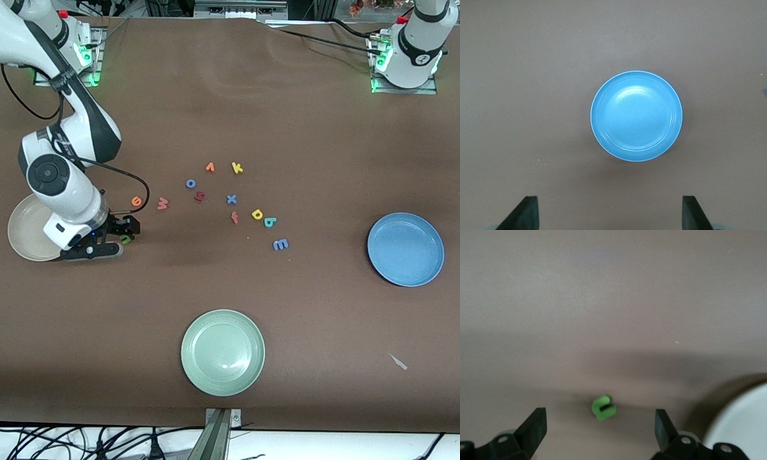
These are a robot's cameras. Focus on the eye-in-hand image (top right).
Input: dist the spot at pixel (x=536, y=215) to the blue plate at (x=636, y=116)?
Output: They're about 40.5 cm apart.
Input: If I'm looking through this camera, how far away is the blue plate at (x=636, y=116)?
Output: About 54.1 cm from the camera.
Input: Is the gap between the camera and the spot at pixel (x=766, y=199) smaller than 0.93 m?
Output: yes
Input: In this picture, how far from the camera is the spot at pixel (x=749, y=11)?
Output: 50.6 cm, roughly.
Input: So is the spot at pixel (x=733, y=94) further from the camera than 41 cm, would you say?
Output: yes
